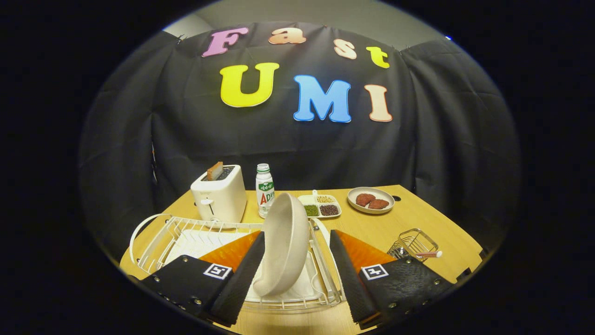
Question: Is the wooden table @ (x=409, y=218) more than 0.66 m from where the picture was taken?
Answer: No

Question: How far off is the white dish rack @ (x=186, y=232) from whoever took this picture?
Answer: 32.1 cm

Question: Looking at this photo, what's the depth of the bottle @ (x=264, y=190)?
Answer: 40.8 cm

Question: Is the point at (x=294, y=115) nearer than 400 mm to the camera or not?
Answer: No

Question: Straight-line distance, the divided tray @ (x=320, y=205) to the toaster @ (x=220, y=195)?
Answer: 34.5 cm

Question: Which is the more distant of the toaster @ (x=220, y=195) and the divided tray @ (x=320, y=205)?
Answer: The divided tray

